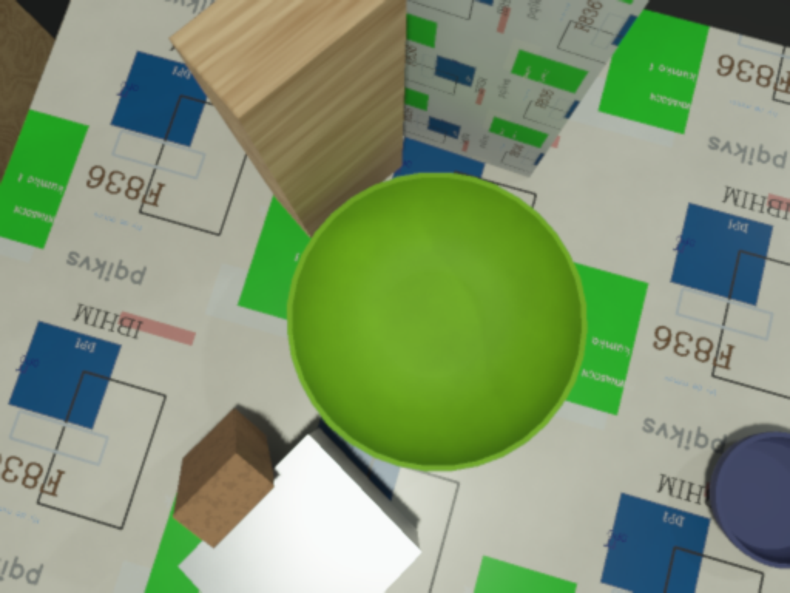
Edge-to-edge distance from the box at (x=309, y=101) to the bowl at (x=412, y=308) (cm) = 0.7 cm
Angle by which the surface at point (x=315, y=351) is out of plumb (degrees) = 35 degrees
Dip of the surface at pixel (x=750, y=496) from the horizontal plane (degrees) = 0 degrees
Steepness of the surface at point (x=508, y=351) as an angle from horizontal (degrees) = 28 degrees
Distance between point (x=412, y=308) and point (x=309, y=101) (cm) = 17.8 cm
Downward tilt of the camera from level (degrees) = 83 degrees
